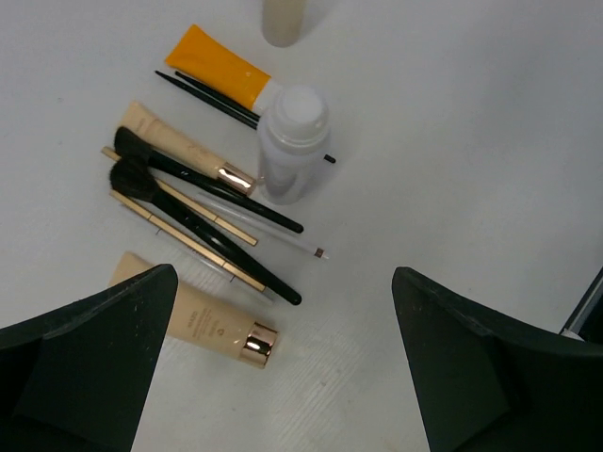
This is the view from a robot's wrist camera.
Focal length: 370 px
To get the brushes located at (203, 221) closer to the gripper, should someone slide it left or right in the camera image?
right
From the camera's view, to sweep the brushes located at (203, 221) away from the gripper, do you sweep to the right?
no
